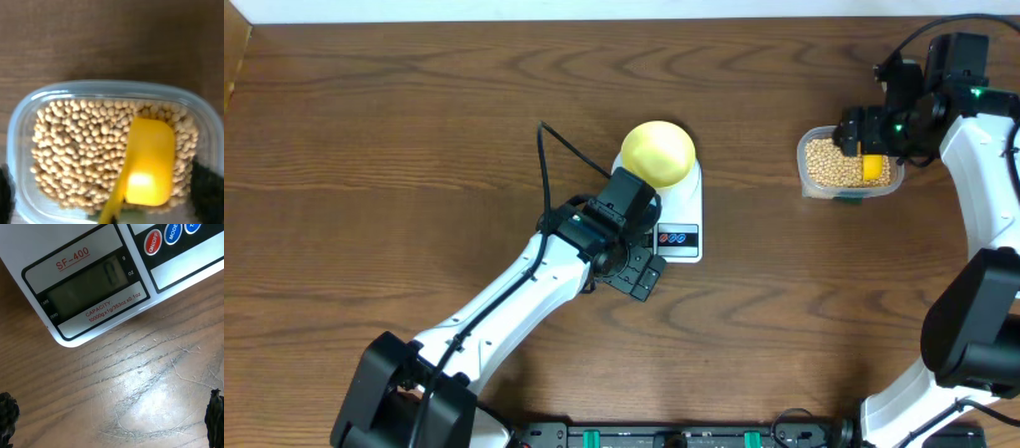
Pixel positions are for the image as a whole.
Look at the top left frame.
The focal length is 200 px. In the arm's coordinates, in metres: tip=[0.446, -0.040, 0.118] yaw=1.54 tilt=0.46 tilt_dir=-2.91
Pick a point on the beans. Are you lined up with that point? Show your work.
Beans: at (76, 149)
Spot straight below the gripper: (104, 154)
Error right in the image ≈ -0.022 m
Error up in the image ≈ 0.004 m
Image right, in the arm's axes = (cos(yaw), sin(yaw)) = (cos(1.54), sin(1.54)) = (0.031, 1.000)
Image up, in the arm's axes = (-sin(yaw), cos(yaw)) = (-1.000, 0.031)
Move = error right · image right + error up · image up = -0.022 · (0.031, 1.000) + 0.004 · (-1.000, 0.031) = (-0.005, -0.022) m
Goal = tip + move = (0.446, -0.040) + (-0.005, -0.022) = (0.441, -0.062) m
Length of the move = √((-0.005)² + (-0.022)²) = 0.023 m
Lined up (within 0.02 m)? 0.023 ≥ 0.02, so no
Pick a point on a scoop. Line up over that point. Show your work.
Scoop: at (148, 163)
Spot straight below the gripper: (104, 154)
Error right in the image ≈ 0.033 m
Error up in the image ≈ -0.002 m
Image right, in the arm's axes = (cos(yaw), sin(yaw)) = (cos(1.54), sin(1.54)) = (0.031, 1.000)
Image up, in the arm's axes = (-sin(yaw), cos(yaw)) = (-1.000, 0.031)
Move = error right · image right + error up · image up = 0.033 · (0.031, 1.000) + (-0.002) · (-1.000, 0.031) = (0.003, 0.033) m
Goal = tip + move = (0.446, -0.040) + (0.003, 0.033) = (0.449, -0.007) m
Length of the move = √(0.003² + 0.033²) = 0.033 m
Lined up to begin with (within 0.02 m)? 0.033 ≥ 0.02, so no
